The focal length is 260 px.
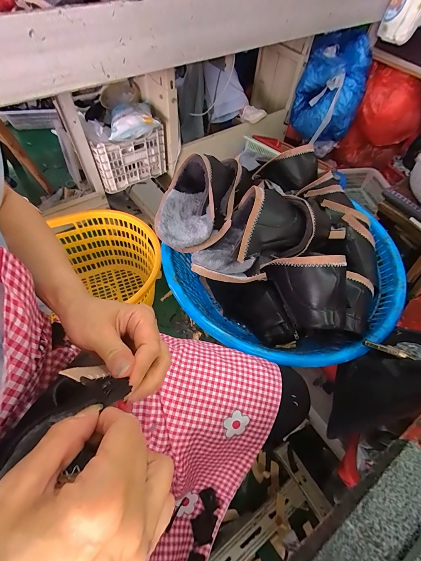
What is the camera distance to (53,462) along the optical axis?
0.141 meters

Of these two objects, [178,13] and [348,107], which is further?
[348,107]

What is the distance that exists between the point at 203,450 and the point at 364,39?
1425 mm

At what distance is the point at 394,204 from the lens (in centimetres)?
83.4

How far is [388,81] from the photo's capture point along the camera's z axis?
112.0 centimetres

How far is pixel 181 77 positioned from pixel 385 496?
4.782 feet

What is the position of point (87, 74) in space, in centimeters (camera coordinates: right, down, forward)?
(-30.5, -51.0, 64.5)

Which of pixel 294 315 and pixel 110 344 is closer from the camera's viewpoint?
pixel 110 344

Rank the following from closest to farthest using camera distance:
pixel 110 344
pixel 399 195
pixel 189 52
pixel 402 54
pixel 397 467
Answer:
pixel 110 344, pixel 397 467, pixel 189 52, pixel 399 195, pixel 402 54

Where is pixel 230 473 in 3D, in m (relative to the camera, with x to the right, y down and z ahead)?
(0.032, 0.308, 0.416)

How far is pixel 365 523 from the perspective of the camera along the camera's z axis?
0.209 m

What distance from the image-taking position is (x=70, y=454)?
150mm

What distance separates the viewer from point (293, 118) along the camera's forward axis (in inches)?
52.78

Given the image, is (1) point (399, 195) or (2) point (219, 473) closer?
(2) point (219, 473)

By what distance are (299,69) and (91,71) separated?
0.944 m

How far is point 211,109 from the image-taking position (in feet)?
3.799

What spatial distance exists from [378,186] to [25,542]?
175.5 centimetres

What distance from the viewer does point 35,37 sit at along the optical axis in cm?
54.6

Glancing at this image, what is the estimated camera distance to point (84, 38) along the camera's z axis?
59.7 centimetres

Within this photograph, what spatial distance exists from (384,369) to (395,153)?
4.520 feet

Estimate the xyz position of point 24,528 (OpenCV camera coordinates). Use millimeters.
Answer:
(-80, 106, 112)

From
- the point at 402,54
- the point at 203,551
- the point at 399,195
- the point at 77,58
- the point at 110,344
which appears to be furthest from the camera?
the point at 402,54

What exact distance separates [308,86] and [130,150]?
859mm
